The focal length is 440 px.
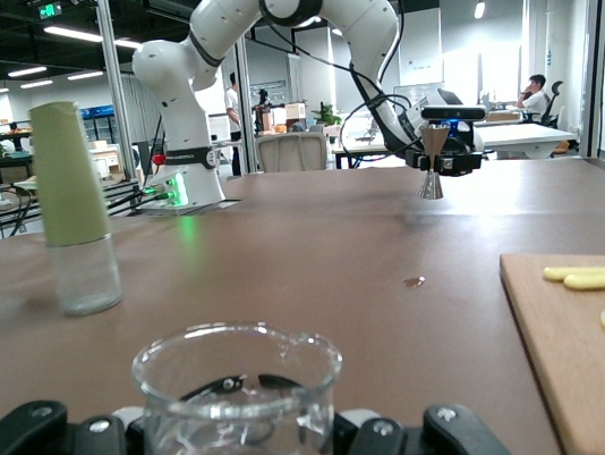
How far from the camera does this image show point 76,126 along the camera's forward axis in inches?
18.40

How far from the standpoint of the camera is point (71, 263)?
47.9 cm

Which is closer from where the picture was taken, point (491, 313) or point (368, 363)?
point (368, 363)

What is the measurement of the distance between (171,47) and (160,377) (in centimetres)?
94.8

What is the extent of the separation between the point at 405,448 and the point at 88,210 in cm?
46.2

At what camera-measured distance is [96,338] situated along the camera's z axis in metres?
0.43

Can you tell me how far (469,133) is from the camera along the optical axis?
2.687ft

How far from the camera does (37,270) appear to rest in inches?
26.28

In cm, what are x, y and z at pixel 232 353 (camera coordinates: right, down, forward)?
(-2.6, 4.6, 16.1)

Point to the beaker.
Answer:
(237, 398)

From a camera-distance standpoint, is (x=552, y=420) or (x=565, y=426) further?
(x=552, y=420)

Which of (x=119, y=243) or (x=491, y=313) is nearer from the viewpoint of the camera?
(x=491, y=313)

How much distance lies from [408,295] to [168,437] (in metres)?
0.40

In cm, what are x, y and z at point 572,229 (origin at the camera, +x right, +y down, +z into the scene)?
(40.0, 0.3, 65.9)

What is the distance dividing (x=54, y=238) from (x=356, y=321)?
1.109 ft

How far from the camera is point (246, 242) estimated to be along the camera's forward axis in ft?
2.44

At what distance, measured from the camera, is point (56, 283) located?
493mm

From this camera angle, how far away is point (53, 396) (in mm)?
337
